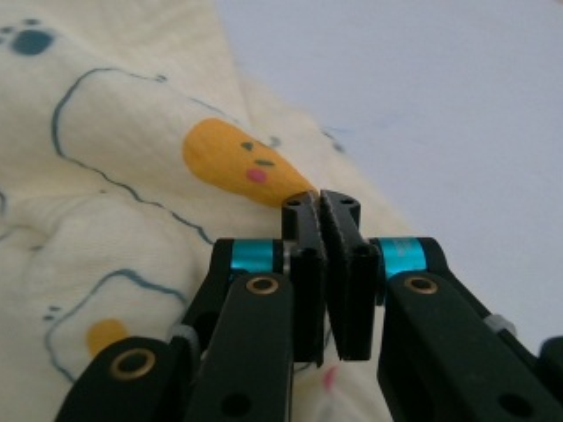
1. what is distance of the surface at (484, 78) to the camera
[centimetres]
Roughly 19.8 centimetres.
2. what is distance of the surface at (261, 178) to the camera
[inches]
Roughly 4.6 inches.
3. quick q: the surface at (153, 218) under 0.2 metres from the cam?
yep
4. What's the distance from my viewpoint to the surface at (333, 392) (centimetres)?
Depth: 10.9 centimetres.
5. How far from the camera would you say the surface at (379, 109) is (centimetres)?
17.4 centimetres, roughly.
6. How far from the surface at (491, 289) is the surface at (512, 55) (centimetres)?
I'd say 14.9 centimetres.
